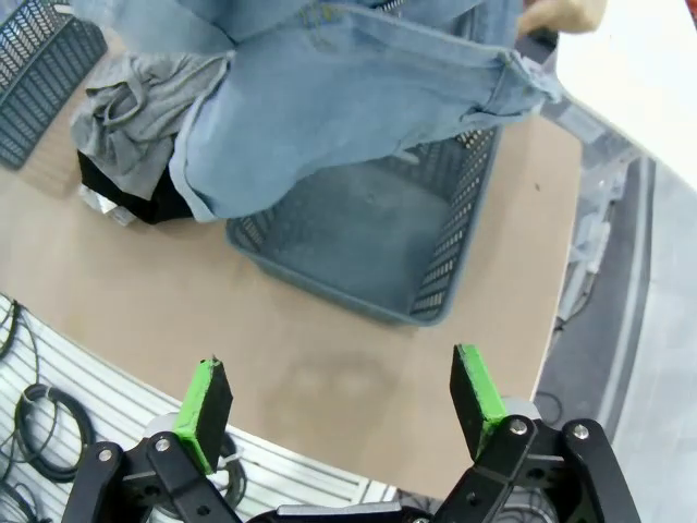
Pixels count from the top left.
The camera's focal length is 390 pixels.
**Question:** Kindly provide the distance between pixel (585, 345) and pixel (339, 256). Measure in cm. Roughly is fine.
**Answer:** ~137 cm

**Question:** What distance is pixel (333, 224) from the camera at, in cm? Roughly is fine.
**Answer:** ~49 cm

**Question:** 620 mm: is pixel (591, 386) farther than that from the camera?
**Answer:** Yep

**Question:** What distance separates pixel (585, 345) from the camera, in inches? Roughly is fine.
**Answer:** ~55 in

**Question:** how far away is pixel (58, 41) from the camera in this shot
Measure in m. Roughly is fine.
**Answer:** ~0.41 m

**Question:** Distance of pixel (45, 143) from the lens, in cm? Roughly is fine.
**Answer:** ~49 cm

